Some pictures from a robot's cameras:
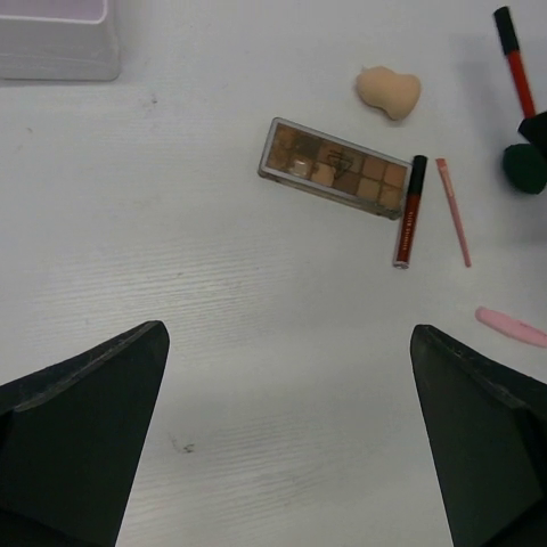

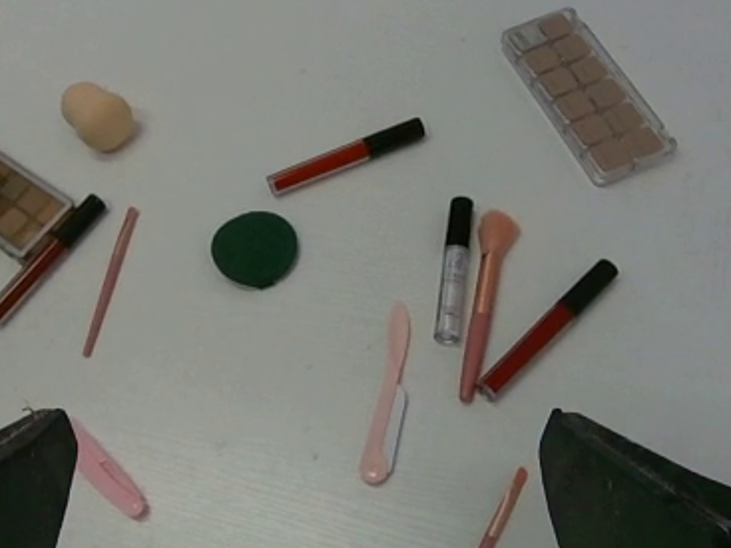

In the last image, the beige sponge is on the left.
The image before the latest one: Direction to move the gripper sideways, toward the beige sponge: right.
